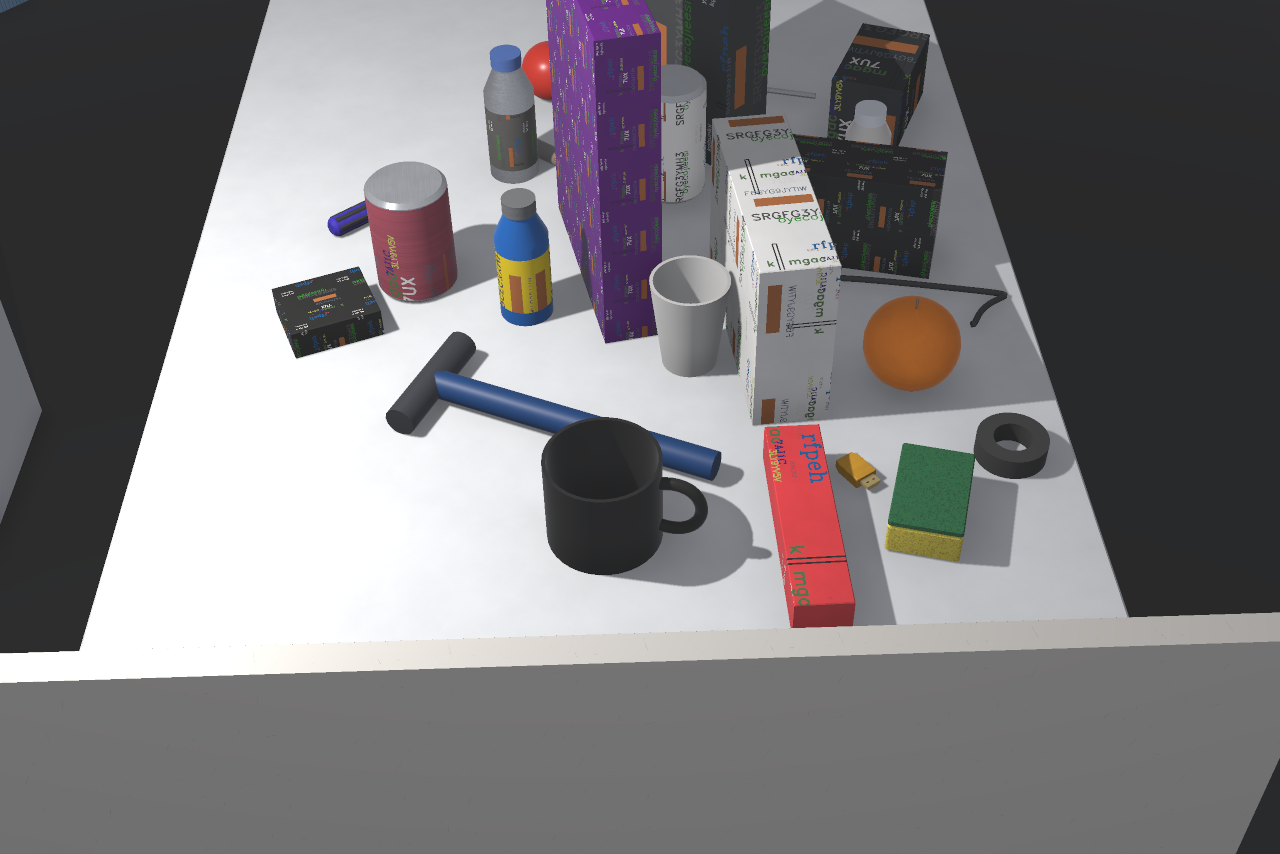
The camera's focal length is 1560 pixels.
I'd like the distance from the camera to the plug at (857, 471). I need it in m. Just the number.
1.26
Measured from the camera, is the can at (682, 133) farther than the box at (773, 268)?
Yes
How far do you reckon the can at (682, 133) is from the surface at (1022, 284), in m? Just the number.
1.62
